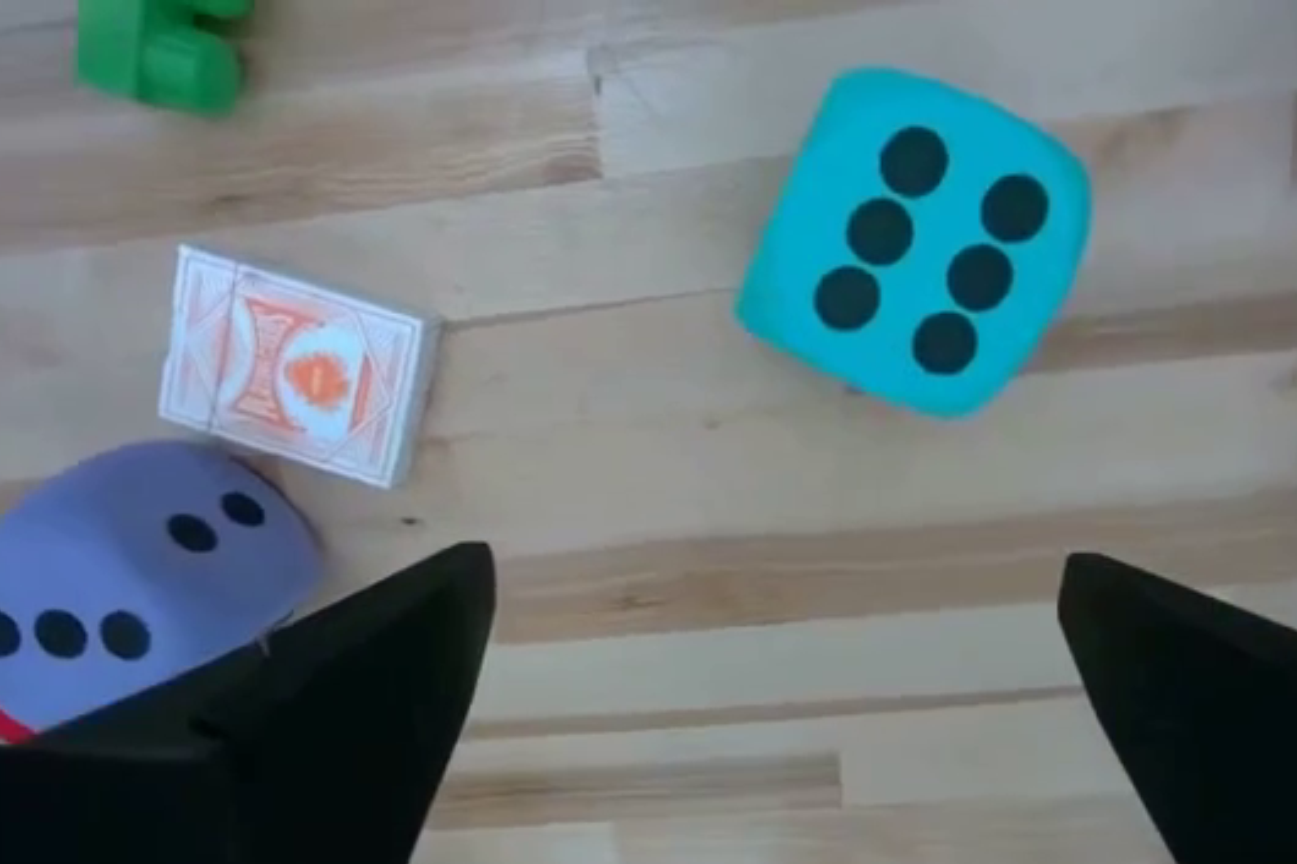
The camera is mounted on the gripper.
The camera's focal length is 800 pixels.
[request] To put the card seen at column 299, row 363 on the opposite side of the teal dice cube seen at column 909, row 282 in the camera's view, should it be moved left or right?
Options: right | left
[reply] right
[request] Which half of a mirrored copy of this photo contains the teal dice cube seen at column 909, row 282, left or right?
Options: left | right
[reply] left
[request] Which side edge, right or left, would the card seen at column 299, row 363 leave the frame through if it took the shortest horizontal path out?
Options: right | left
[reply] left
